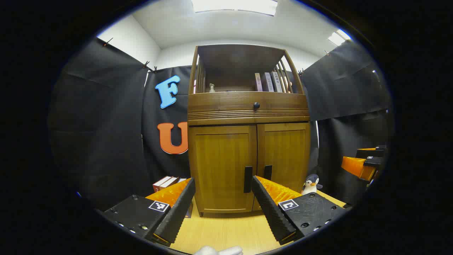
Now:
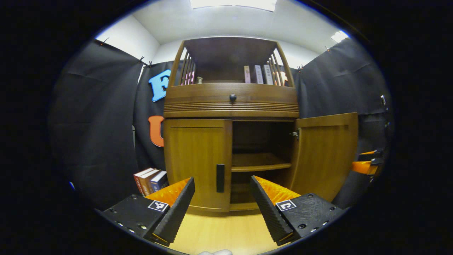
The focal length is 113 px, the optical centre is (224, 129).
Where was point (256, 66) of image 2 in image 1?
[266, 73]
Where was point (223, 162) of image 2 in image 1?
[250, 166]
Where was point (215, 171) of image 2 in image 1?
[243, 174]
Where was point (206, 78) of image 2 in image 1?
[217, 84]
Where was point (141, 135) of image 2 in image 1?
[151, 143]
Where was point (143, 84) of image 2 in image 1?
[149, 90]
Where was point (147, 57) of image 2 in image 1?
[151, 62]
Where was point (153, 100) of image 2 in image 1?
[162, 106]
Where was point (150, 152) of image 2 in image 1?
[160, 160]
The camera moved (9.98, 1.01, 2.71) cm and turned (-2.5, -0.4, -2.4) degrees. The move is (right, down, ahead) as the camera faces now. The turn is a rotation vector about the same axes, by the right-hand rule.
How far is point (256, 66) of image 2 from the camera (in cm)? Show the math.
Match in image 1: (266, 73)
Lens distortion: too large to triangulate
Depth by eye ≈ 59.8 cm
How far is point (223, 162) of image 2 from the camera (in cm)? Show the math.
Match in image 1: (250, 166)
Lens distortion: too large to triangulate
Depth by eye ≈ 40.0 cm
